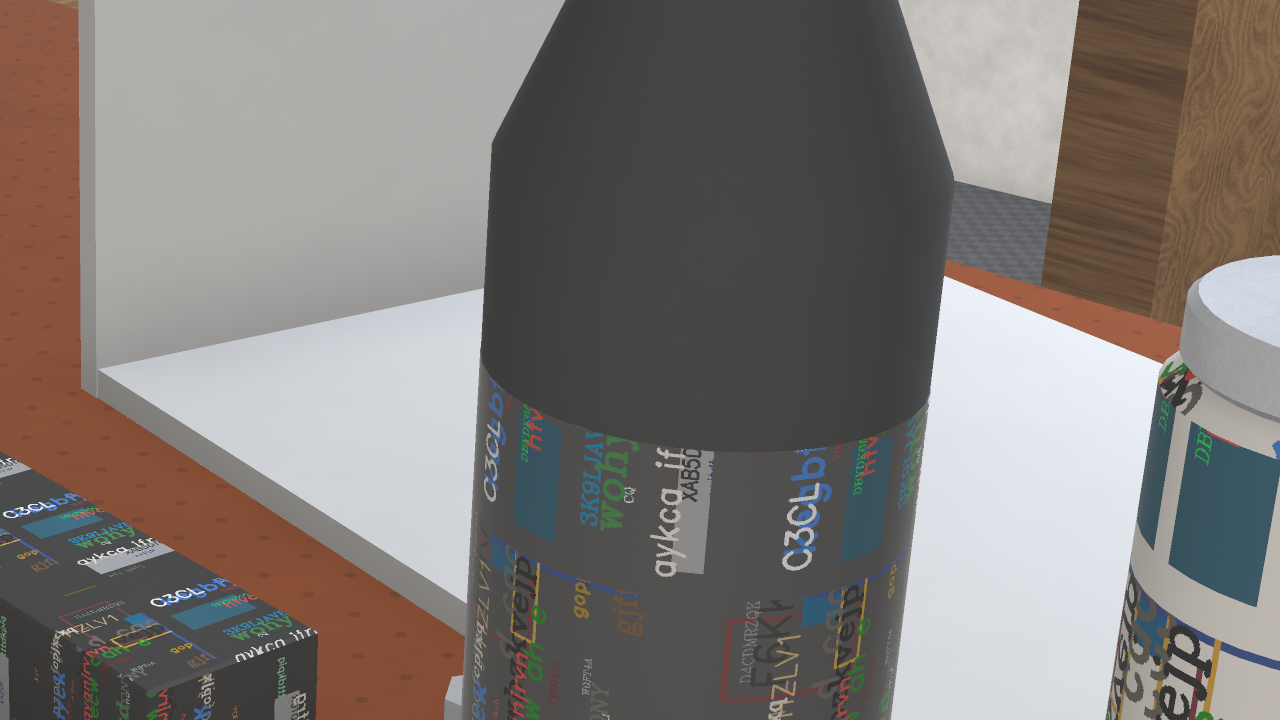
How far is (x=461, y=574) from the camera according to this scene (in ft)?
2.21

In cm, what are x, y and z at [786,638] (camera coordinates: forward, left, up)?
(41.7, -2.4, -4.5)

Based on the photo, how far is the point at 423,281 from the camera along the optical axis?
0.86 metres

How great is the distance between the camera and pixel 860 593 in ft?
1.39

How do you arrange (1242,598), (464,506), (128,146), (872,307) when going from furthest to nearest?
(128,146) > (464,506) > (1242,598) > (872,307)

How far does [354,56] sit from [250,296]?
0.08 metres

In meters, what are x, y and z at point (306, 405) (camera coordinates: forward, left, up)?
(0.771, 0.100, -0.014)

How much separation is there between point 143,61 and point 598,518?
39.5 centimetres

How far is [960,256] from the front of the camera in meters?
3.37

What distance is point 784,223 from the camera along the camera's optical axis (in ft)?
1.28

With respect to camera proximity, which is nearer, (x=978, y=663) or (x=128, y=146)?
(x=978, y=663)

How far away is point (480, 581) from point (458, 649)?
0.727 ft

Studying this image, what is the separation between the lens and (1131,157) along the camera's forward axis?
1.75m

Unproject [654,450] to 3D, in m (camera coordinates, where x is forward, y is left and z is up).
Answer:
(0.402, -0.002, -0.014)

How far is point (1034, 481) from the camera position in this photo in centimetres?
75.7

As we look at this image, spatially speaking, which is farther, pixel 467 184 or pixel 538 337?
pixel 467 184

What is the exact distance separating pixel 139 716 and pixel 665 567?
0.18 meters

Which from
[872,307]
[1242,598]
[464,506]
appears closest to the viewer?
[872,307]

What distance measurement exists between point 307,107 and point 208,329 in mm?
76

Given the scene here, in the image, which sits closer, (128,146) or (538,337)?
(538,337)

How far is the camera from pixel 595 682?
1.377 ft

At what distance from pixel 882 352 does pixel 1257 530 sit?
0.13 metres

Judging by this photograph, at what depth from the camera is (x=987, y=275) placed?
0.96 meters
